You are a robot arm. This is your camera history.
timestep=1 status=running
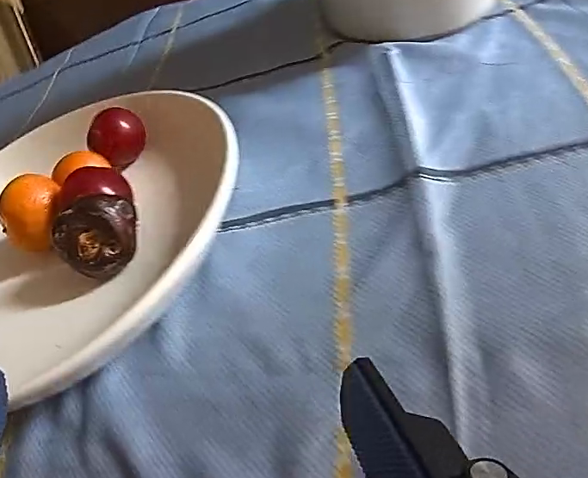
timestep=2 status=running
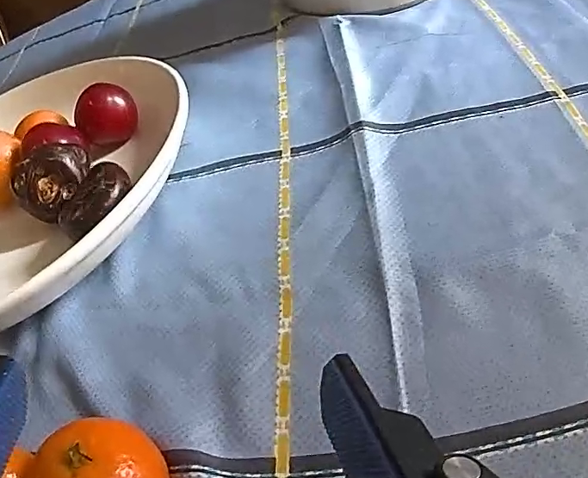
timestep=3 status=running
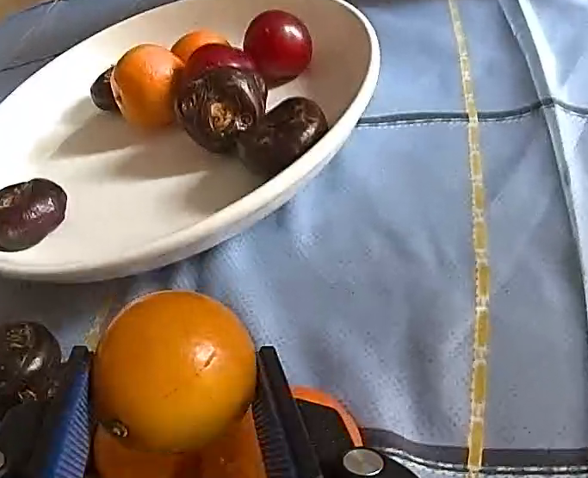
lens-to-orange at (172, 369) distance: 107 millimeters.
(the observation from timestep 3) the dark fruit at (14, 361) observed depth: 181 millimeters.
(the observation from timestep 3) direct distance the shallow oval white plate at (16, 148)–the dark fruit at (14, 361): 186 millimeters.
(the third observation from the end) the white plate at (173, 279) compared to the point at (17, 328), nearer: The white plate at (173, 279).
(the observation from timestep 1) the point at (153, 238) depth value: 274 millimeters.
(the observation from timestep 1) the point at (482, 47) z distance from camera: 322 millimeters.
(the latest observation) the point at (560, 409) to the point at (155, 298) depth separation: 27 millimeters.
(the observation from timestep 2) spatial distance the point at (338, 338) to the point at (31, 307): 127 millimeters.
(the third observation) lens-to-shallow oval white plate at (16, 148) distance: 312 millimeters.
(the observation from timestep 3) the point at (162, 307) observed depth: 117 millimeters.
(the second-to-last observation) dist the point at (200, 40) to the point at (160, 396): 321 millimeters.
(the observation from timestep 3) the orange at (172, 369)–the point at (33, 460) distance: 39 millimeters.
